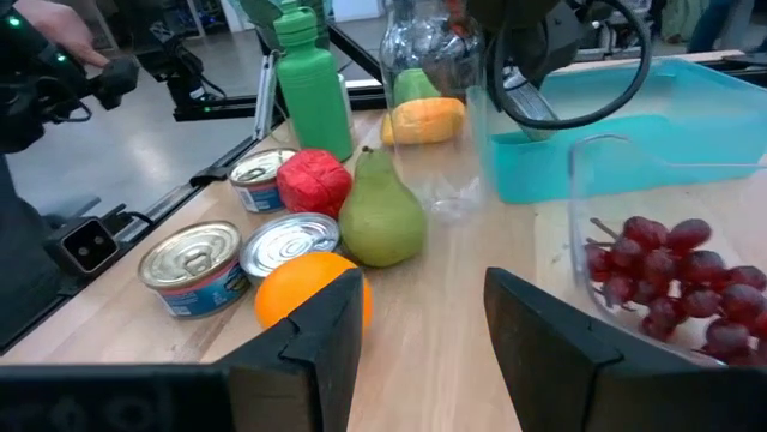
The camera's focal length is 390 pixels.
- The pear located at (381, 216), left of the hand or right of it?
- left
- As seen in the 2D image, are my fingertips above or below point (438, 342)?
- above
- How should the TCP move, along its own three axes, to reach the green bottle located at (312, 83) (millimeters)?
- left: 99 mm, then up: 45 mm, then forward: 388 mm
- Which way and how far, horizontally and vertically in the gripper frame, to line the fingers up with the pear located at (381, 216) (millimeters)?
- left: 15 mm, then down: 53 mm
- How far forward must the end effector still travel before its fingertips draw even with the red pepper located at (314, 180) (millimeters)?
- 262 mm
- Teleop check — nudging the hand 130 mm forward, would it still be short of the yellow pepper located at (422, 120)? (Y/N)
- Y
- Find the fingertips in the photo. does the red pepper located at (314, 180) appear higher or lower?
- higher
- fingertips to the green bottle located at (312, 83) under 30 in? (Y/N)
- Y
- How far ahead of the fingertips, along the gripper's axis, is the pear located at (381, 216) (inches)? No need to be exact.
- 8 in
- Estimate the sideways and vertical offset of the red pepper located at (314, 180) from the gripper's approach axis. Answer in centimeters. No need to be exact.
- left: 8 cm, then down: 4 cm
